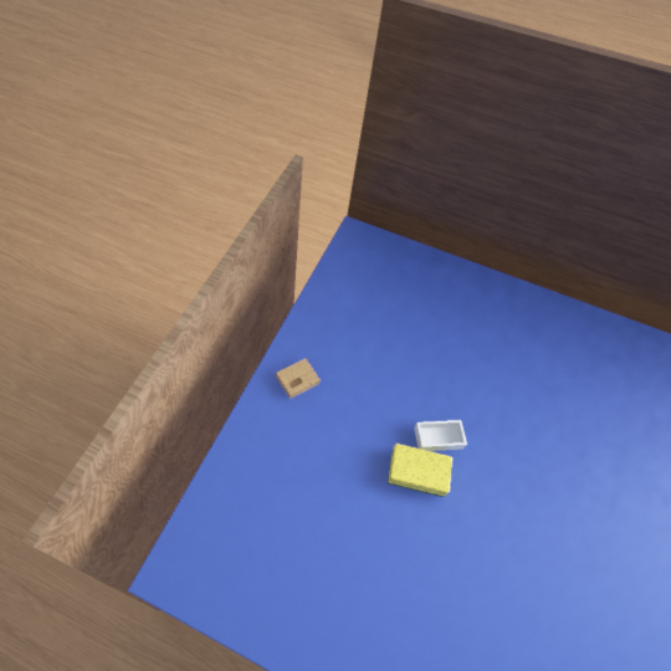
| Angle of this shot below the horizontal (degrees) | 58 |
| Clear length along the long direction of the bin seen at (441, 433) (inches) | 3 |
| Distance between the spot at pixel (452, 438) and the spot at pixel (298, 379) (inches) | 13 |
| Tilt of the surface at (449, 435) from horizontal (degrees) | 0 |
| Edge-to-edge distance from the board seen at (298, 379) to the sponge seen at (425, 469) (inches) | 8 |
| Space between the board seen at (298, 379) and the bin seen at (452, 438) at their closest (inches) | 8 |
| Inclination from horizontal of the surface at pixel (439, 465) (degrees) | 0 |
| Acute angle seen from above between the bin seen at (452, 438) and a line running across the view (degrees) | 6 |
